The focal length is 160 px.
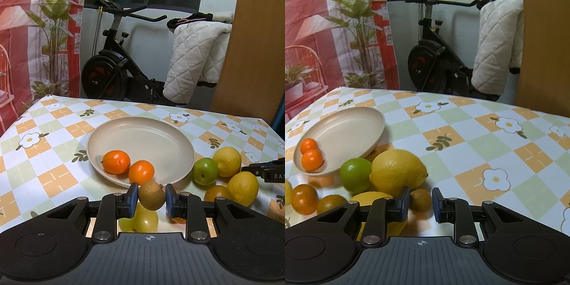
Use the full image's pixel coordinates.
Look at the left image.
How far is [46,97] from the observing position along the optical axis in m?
0.50

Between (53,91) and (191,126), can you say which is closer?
(191,126)

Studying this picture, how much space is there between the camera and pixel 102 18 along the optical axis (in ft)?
4.01

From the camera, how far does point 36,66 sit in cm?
68.7

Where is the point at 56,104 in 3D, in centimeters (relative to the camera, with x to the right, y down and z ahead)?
(-26.8, -11.9, 45.3)

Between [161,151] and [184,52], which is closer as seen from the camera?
[161,151]

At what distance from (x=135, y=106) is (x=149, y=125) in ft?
0.45

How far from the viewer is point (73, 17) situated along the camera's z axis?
71.9cm

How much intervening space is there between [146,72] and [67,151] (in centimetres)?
126.3

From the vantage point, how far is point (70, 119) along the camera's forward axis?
0.39 m

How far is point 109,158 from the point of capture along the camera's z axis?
0.802 ft

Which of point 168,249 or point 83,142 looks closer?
point 168,249

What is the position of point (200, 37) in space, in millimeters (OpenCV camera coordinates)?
(281, -530, 662)

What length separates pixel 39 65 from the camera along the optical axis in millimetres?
703

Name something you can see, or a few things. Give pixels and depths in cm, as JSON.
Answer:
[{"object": "beige plate", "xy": [141, 136], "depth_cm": 34.8}, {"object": "small brown fruit", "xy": [152, 195], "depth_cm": 13.6}, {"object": "checked tablecloth", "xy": [45, 153], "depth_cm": 28.1}]

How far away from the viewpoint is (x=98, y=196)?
22.8cm

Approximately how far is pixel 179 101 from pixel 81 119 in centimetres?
61.6

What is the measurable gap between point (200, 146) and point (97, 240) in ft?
1.10
